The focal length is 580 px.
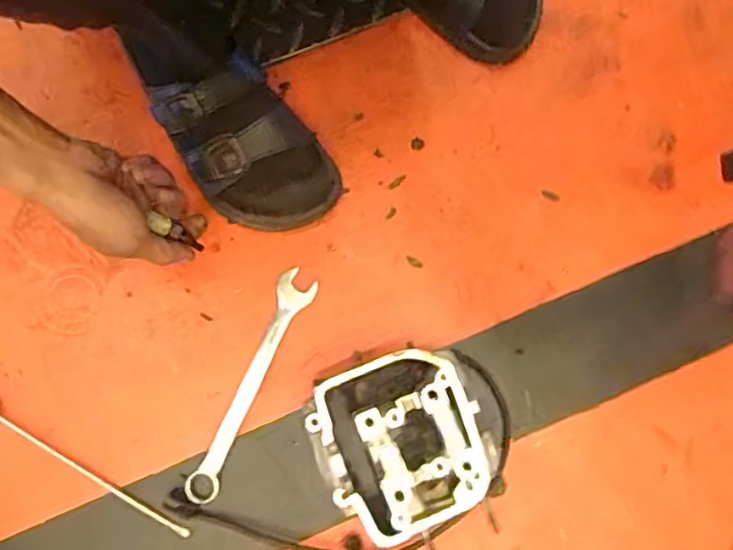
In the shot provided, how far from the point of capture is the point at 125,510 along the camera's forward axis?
48.9 centimetres

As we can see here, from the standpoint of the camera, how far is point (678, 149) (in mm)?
546

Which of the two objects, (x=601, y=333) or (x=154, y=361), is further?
(x=601, y=333)

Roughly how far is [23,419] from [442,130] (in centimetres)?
44.3

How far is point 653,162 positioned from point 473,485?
34.1 cm

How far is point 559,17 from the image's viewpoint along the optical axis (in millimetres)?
569

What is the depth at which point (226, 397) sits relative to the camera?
1.597 ft

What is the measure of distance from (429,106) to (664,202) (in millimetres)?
231

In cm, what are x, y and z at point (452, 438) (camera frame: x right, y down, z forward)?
(5.9, 11.2, 40.6)

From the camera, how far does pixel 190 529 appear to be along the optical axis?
0.472 meters

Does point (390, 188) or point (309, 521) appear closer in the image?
point (309, 521)

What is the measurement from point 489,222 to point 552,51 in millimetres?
182

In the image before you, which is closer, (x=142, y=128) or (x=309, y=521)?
(x=309, y=521)

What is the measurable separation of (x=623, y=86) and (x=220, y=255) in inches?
16.11

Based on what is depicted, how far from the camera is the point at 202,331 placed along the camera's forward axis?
49.8cm

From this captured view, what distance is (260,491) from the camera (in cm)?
47.7

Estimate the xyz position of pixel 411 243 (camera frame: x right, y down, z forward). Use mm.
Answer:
(40, -29, 522)

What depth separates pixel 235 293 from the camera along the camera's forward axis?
50.5 cm

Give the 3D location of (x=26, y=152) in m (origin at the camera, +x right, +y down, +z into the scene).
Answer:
(-0.222, -0.080, 0.369)

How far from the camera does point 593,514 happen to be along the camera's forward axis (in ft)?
1.646

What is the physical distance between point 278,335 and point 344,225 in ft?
0.373
